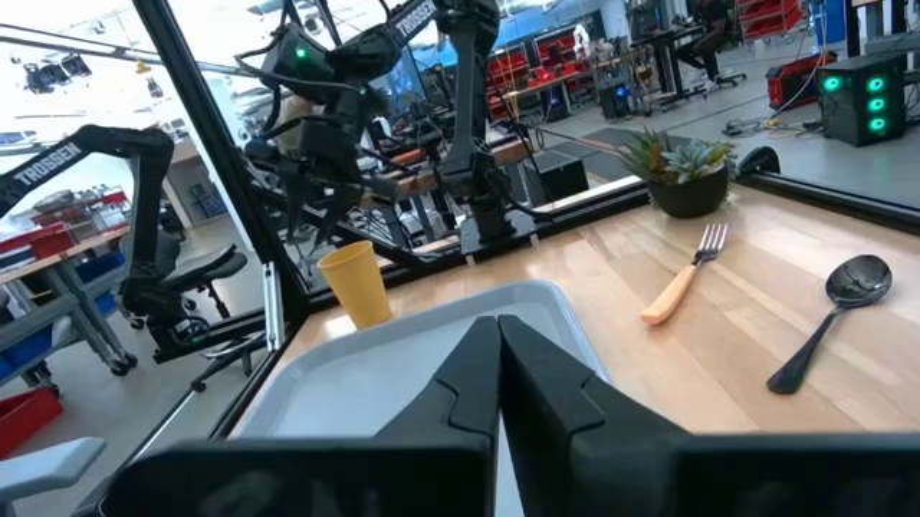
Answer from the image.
Suppose the arm on whichever side of the frame is closer handles the tan handle. Is that the right-side arm?
yes
Of the two upright gridlines in a rule-of-thirds overlay, which one, left or right, is more distant from the tan handle?
left
